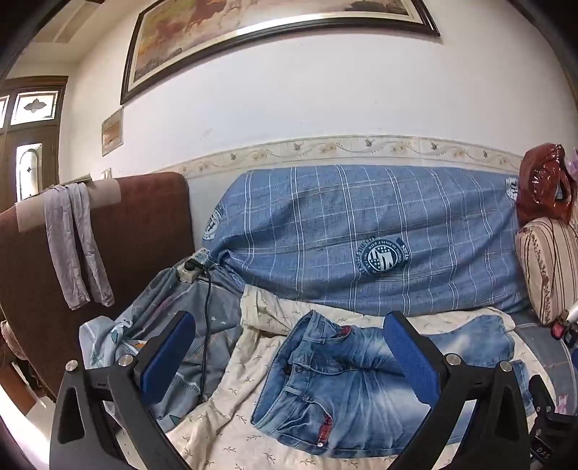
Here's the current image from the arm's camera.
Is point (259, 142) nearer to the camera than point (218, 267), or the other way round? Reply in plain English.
I'd say point (218, 267).
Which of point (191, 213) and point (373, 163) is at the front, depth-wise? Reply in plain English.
It looks like point (373, 163) is nearer.
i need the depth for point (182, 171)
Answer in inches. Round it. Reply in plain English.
The depth is 41 in.
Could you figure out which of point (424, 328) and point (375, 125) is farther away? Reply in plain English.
Point (375, 125) is the more distant one.
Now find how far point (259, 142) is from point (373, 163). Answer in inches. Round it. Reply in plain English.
Straight line: 20 in.
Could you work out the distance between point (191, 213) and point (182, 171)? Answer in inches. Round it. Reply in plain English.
approx 9 in
